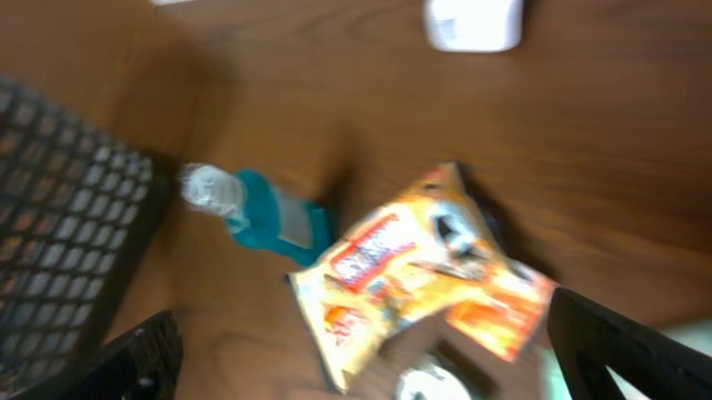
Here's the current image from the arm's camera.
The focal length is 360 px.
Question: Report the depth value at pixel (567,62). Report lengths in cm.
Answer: From where the picture was taken, pixel (567,62) is about 36.4 centimetres away.

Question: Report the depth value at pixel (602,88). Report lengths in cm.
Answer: From where the picture was taken, pixel (602,88) is about 34.1 centimetres away.

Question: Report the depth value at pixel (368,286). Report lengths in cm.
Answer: From where the picture was taken, pixel (368,286) is about 33.3 centimetres away.

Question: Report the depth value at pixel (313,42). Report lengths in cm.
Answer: From where the picture was taken, pixel (313,42) is about 54.1 centimetres away.

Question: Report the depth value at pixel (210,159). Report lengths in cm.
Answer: From where the picture was taken, pixel (210,159) is about 54.6 centimetres away.

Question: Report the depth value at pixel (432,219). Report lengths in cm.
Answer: From where the picture was taken, pixel (432,219) is about 30.1 centimetres away.

